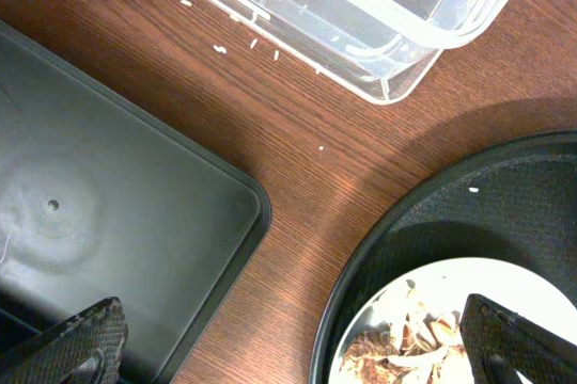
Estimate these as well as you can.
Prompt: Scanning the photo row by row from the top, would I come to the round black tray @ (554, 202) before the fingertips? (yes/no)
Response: yes

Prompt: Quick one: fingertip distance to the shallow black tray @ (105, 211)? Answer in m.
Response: approx. 0.200 m

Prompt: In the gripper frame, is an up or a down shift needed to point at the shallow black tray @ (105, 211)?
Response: down

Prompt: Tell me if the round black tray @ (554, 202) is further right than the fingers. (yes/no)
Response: yes

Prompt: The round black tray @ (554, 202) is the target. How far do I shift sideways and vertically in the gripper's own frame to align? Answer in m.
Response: right: 0.186 m, then down: 0.043 m

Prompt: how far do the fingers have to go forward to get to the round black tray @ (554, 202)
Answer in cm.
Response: approx. 15.0 cm

